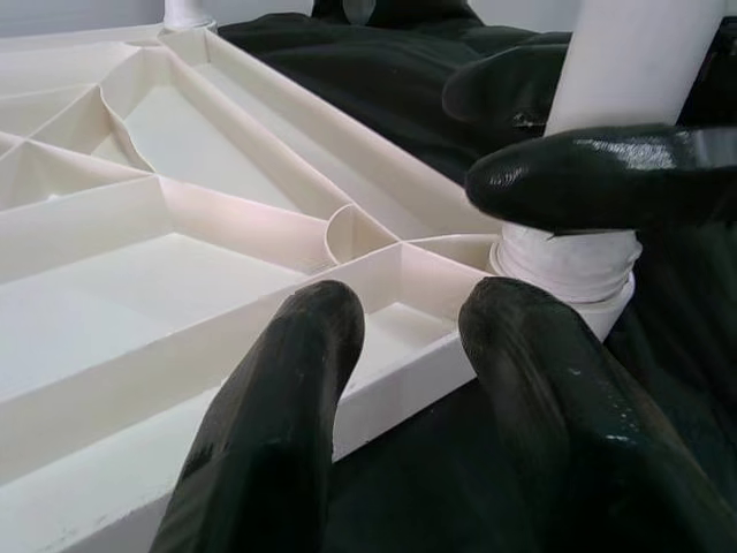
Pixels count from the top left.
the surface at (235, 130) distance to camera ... 24.4 centimeters
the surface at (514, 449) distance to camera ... 7.0 centimeters
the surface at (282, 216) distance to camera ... 15.7 centimeters
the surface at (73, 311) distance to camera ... 15.2 centimeters
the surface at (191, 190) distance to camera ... 16.6 centimeters
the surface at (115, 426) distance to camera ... 11.9 centimeters
